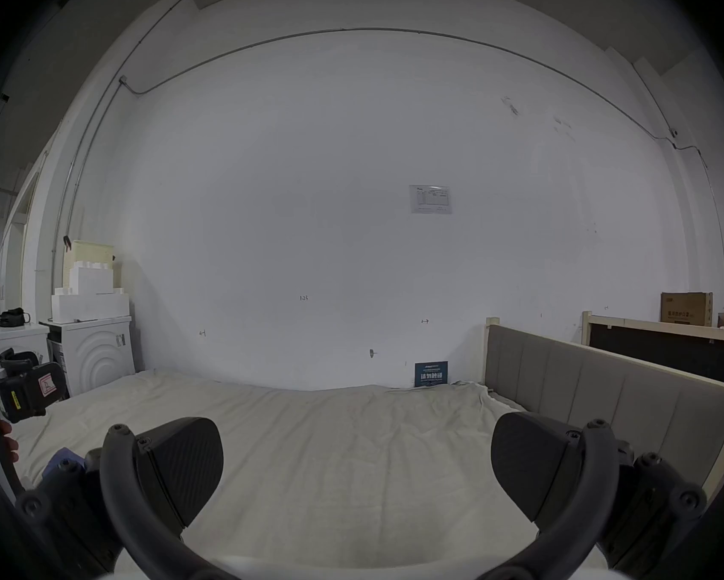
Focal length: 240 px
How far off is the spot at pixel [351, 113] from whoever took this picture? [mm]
About 1212 mm from the camera.
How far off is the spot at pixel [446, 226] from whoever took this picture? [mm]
About 1192 mm from the camera.
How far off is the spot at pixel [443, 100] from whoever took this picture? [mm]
About 1197 mm from the camera.
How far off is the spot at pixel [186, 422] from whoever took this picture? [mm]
About 63 mm from the camera.
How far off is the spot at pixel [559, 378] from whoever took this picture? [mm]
About 528 mm from the camera.
